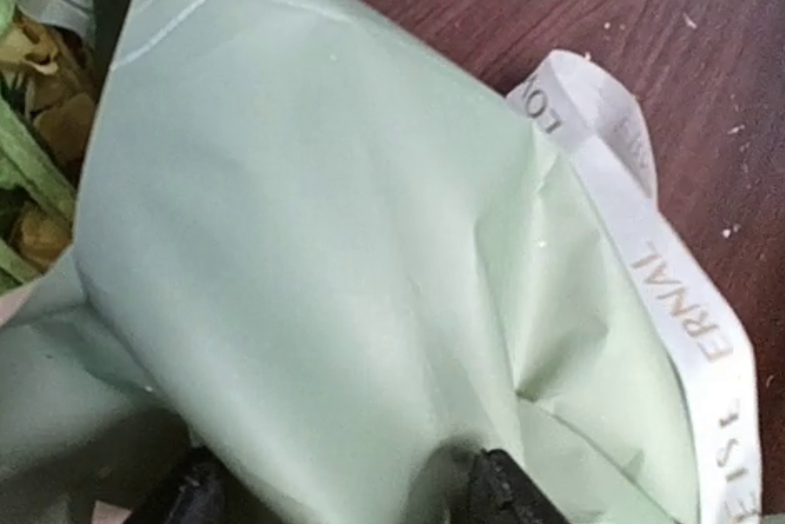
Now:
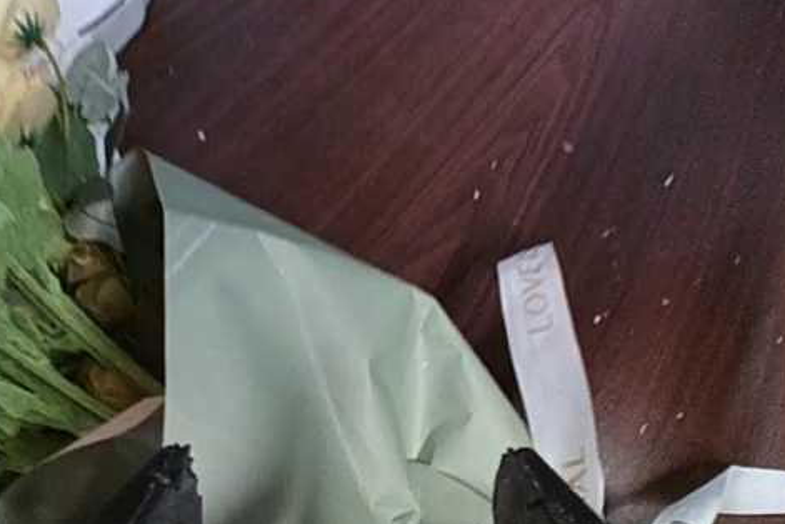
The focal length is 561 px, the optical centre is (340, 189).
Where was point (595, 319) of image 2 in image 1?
[725, 233]
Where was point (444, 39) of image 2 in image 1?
out of view
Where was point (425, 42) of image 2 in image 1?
out of view
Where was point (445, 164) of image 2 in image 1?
[547, 14]
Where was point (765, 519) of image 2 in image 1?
out of view
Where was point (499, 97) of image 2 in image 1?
out of view
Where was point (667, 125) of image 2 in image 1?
out of view
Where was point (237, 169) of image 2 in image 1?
out of view
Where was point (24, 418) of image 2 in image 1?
out of view
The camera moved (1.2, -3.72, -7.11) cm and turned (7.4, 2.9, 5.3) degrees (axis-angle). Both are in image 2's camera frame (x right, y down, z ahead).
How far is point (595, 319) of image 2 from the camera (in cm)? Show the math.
Same point in image 1: (725, 233)
Lens distortion: too large to triangulate
Depth by eye: about 25.7 cm
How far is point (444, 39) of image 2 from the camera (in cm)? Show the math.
Same point in image 1: out of view, so can't triangulate
Depth by eye: about 33.9 cm
